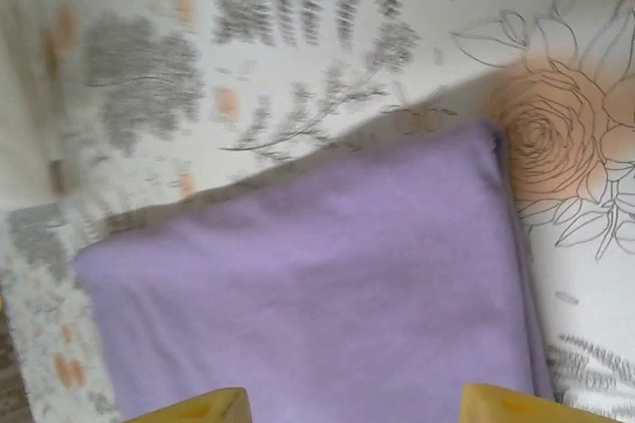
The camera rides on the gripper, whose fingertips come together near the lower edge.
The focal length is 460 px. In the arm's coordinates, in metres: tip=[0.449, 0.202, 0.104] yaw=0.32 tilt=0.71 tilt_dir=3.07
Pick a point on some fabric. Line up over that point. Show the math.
Fabric: at (348, 293)
Spot straight below the gripper: (490, 308)
Gap right in the picture ≈ -0.059 m
Gap up in the picture ≈ -0.007 m (as if seen from straight overhead; perspective puts the point's pixel above the landing spot)
Picture right, in the arm's axes = (cos(yaw), sin(yaw)) = (cos(0.32), sin(0.32)) = (0.949, 0.315)
Picture up, in the arm's axes = (-sin(yaw), cos(yaw)) = (-0.315, 0.949)
Move = gap right × picture right + gap up × picture up = -0.059 × (0.949, 0.315) + (-0.007) × (-0.315, 0.949) = (-0.054, -0.025) m
Goal = tip + move = (0.449, 0.202) + (-0.054, -0.025) = (0.395, 0.177) m
Length of the move = √((-0.054)² + (-0.025)²) = 0.060 m
Lined up before the move (within 0.02 m)? 0.060 ≥ 0.02, so no
